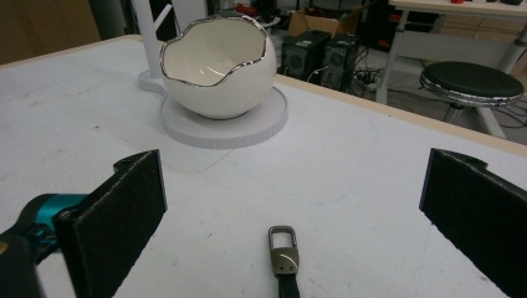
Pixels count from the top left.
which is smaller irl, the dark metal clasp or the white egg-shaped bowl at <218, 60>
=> The dark metal clasp.
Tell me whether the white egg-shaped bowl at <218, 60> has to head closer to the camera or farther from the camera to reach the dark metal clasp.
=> Closer.
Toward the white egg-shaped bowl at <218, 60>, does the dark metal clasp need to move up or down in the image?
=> Up.
